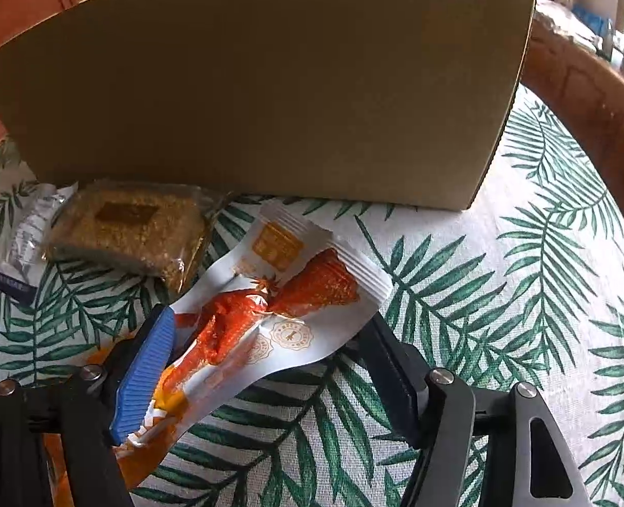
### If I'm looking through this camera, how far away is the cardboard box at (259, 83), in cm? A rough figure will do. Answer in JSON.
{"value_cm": 11}

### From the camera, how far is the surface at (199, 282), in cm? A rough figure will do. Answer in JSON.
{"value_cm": 13}

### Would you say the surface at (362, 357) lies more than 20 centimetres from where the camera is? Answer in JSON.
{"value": false}

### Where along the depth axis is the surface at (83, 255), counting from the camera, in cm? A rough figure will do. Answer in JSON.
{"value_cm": 13}

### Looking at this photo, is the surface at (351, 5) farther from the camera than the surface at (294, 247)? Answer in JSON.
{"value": false}

